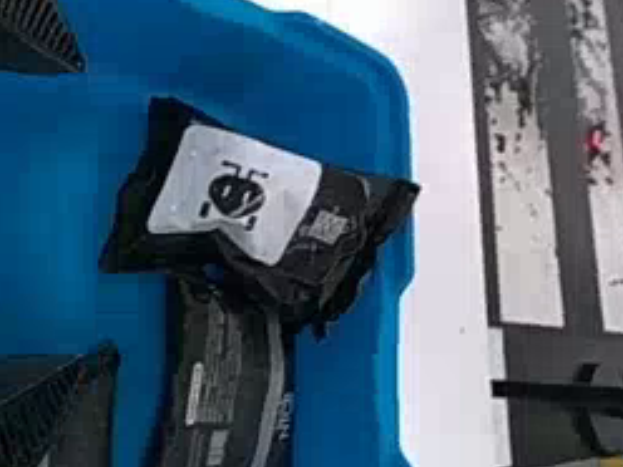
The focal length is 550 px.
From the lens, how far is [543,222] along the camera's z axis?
2.07 meters

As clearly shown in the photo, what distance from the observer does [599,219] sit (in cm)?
237.2

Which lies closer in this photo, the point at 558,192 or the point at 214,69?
the point at 214,69

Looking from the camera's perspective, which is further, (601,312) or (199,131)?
(601,312)

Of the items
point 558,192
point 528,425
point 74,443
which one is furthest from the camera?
point 558,192

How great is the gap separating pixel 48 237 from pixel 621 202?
2.77 meters

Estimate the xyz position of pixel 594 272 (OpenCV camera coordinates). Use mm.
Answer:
(1127, 154, 2261)

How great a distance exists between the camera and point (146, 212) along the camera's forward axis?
23.6 cm

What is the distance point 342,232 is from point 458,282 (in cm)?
20.4

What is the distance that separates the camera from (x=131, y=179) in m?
0.24

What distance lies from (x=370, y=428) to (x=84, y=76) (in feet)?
0.69

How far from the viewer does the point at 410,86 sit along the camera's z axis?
0.42m

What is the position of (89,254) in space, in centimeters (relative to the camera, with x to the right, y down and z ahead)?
(-9.9, 0.9, 23.6)

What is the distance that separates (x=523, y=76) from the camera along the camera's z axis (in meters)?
2.14

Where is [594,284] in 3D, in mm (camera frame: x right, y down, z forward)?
(1116, 202, 2242)

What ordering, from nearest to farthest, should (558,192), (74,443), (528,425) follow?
(74,443), (528,425), (558,192)

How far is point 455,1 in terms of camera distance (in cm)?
48.2

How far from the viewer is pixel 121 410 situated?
23.3cm

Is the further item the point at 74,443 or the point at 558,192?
the point at 558,192

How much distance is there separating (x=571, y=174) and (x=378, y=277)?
2260mm

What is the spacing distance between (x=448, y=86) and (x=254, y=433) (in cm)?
33.1

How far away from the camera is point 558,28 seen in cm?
242.7

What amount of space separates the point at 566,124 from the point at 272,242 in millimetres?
2373
